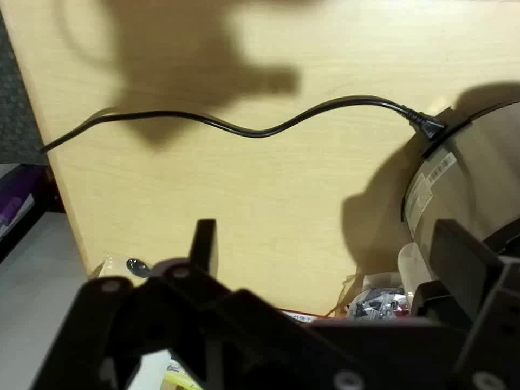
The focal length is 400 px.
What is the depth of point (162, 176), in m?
0.58
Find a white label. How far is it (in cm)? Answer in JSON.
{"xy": [448, 160], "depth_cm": 41.8}
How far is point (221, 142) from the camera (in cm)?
54.0
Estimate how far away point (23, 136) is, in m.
0.95
